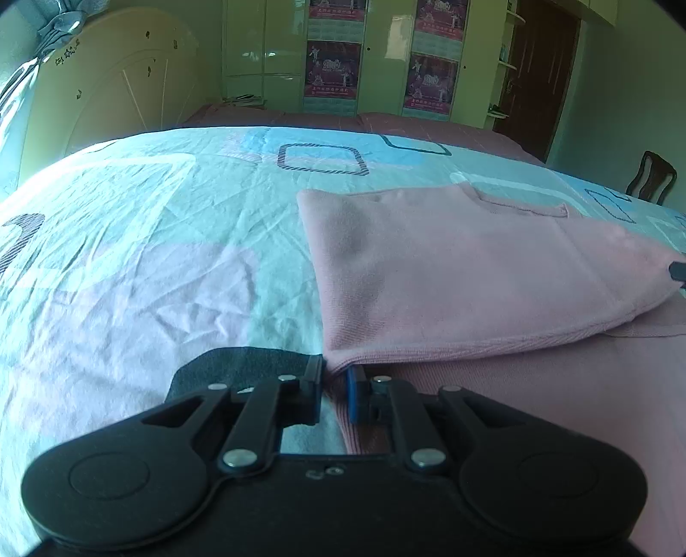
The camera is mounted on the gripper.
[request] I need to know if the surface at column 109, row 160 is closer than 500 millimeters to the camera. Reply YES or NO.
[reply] YES
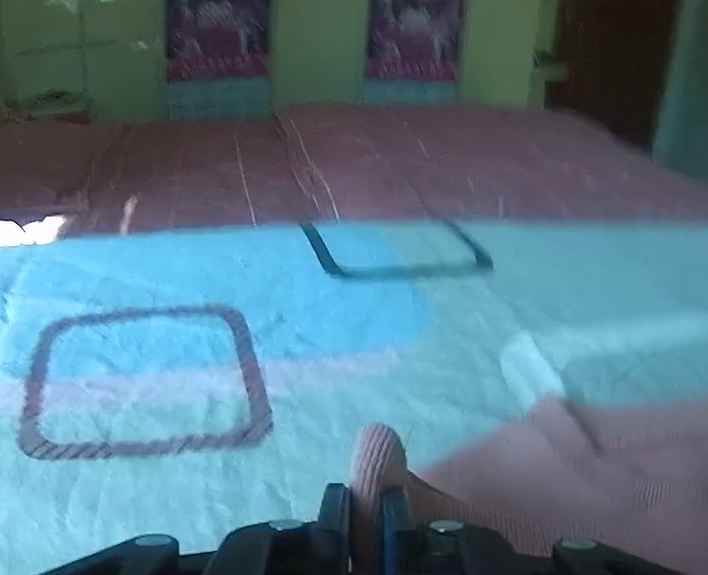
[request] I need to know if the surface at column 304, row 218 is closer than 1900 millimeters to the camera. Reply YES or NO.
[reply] YES
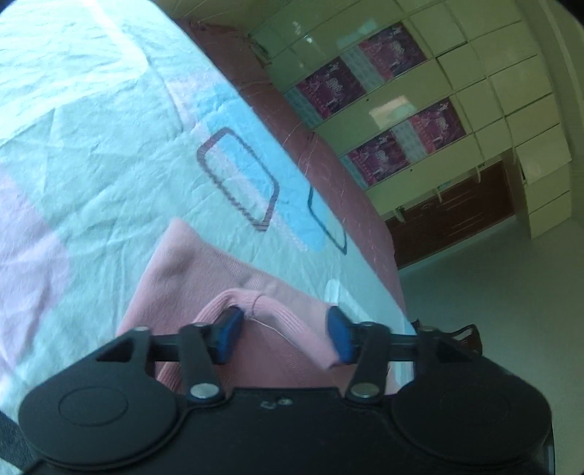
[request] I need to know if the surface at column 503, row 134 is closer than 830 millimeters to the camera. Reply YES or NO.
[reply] NO
